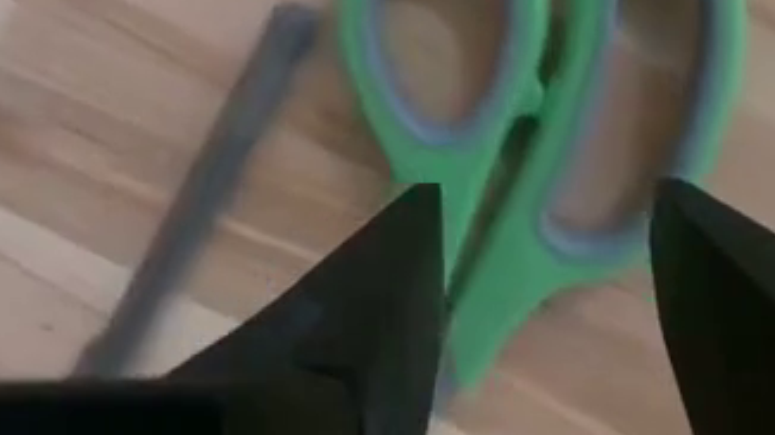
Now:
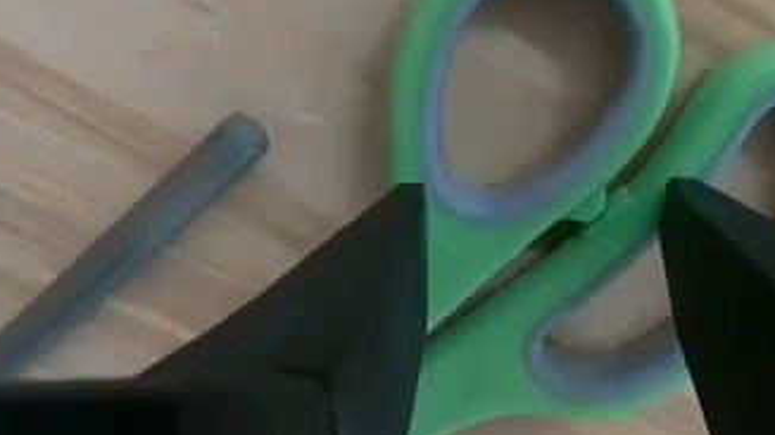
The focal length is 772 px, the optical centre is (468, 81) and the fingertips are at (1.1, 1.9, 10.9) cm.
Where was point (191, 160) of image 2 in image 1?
[256, 55]
